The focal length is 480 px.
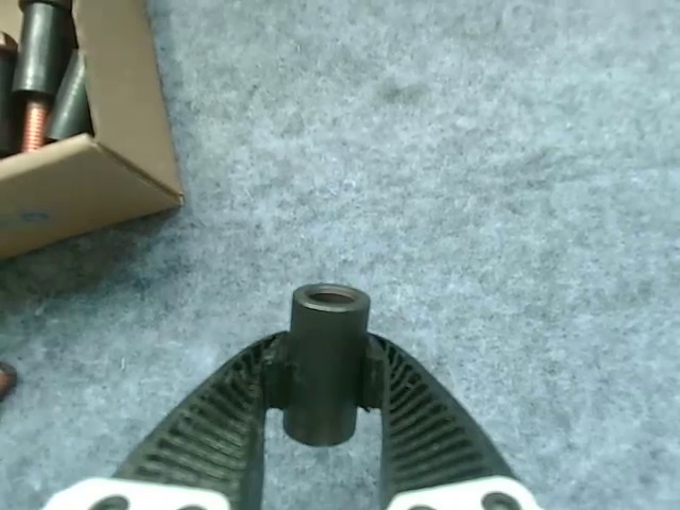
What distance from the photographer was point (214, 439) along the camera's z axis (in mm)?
86

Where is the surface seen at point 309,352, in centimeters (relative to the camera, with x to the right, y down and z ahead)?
(-1.0, 2.3, 11.2)

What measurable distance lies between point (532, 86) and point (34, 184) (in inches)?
6.24

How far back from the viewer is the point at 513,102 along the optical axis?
166 millimetres

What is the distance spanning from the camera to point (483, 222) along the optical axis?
15.9 cm

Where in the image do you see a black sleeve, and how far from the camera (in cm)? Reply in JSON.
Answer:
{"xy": [328, 318], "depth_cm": 11.0}

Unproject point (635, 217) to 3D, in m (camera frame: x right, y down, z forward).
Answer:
(0.091, -0.012, 0.155)

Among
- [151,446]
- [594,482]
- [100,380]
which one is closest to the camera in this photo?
[151,446]

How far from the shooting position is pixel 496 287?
15.5cm

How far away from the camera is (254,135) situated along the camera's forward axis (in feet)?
0.57

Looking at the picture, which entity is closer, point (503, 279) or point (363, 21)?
point (503, 279)

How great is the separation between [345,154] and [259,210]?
3.6 cm

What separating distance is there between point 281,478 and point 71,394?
0.08 metres

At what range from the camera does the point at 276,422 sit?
154mm

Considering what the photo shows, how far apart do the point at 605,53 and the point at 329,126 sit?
0.10m

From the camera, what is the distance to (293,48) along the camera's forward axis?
17.9 cm

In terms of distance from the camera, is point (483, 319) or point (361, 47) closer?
point (483, 319)

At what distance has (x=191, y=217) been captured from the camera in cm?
17.1
